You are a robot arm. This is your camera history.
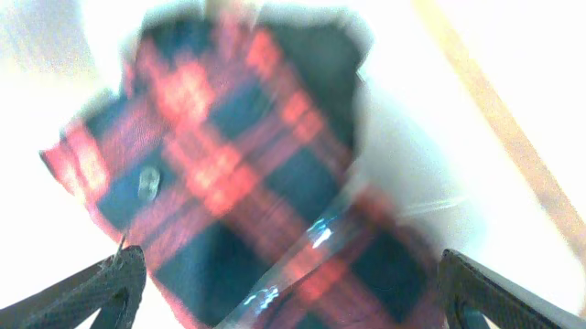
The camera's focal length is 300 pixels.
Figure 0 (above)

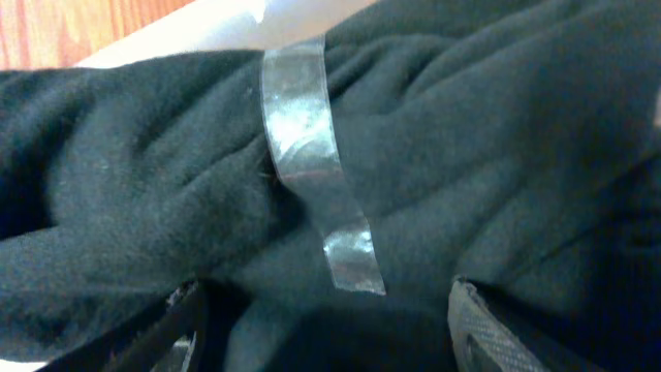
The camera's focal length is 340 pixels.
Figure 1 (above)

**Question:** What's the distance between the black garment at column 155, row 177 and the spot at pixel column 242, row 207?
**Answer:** 29 mm

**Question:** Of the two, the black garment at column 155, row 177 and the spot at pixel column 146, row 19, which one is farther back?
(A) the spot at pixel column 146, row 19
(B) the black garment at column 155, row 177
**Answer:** (A) the spot at pixel column 146, row 19

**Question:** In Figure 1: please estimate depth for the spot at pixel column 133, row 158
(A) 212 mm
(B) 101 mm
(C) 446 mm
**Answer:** (B) 101 mm

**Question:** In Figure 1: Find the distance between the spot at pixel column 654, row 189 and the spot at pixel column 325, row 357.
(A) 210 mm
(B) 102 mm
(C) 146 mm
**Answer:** (B) 102 mm

